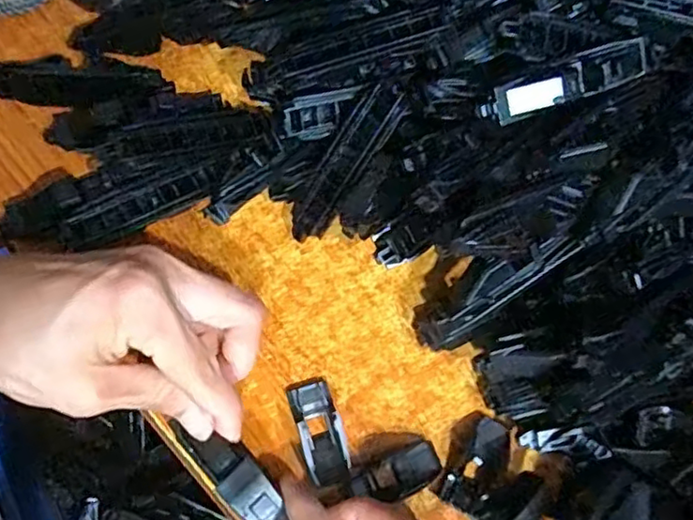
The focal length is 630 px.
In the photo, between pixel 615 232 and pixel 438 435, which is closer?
pixel 615 232

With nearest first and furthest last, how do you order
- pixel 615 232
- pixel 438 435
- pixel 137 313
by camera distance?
pixel 137 313
pixel 615 232
pixel 438 435

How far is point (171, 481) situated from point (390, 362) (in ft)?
1.271

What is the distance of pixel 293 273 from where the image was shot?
0.952 ft

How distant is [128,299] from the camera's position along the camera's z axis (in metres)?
0.213

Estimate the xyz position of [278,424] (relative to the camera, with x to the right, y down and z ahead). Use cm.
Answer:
(-3.0, 7.1, 27.2)

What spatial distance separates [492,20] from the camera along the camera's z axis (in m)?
0.272

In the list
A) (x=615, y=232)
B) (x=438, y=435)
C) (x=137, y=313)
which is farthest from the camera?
(x=438, y=435)

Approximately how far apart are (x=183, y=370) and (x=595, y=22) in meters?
0.221

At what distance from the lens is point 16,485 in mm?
560

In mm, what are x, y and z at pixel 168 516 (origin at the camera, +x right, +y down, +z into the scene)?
(-165, 237, 574)

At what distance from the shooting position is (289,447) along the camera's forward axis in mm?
269

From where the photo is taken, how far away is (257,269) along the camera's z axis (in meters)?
0.287

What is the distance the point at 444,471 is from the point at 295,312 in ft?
0.310

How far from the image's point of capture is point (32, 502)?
559 millimetres

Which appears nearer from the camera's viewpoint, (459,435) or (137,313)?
(137,313)

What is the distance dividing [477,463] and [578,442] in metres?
0.043

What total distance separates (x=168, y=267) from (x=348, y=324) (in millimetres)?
90

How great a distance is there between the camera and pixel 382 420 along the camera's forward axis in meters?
0.280

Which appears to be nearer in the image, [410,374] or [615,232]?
[615,232]

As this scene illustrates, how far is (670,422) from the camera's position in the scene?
0.273 metres

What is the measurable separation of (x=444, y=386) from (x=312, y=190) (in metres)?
0.107

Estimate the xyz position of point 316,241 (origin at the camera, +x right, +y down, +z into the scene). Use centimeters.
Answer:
(-1.4, -0.9, 29.5)
